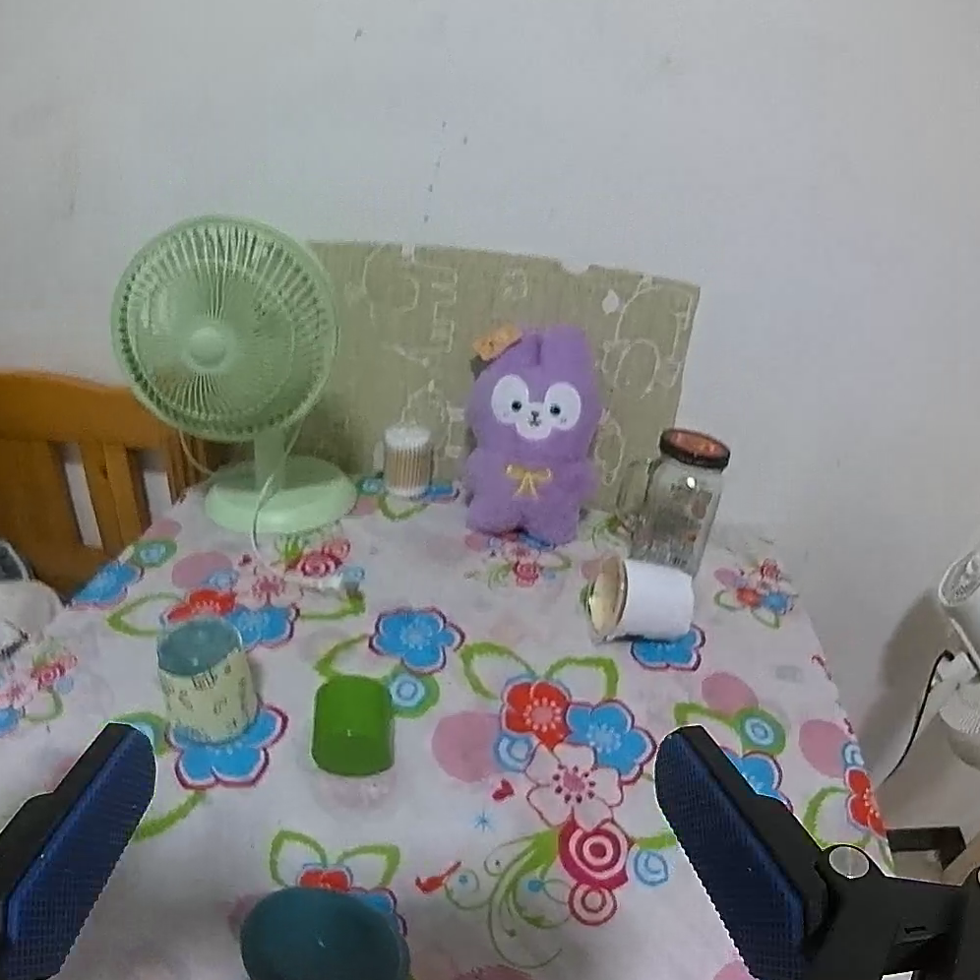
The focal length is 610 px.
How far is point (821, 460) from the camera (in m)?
0.604
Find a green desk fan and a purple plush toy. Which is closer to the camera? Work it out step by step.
Green desk fan: pixel (224, 313), depth ≈ 46.7 cm
Purple plush toy: pixel (536, 398), depth ≈ 58.9 cm
Comparison: 46.7 < 58.9
Closer to the camera: green desk fan
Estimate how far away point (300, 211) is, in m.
0.601
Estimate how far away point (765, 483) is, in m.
0.640
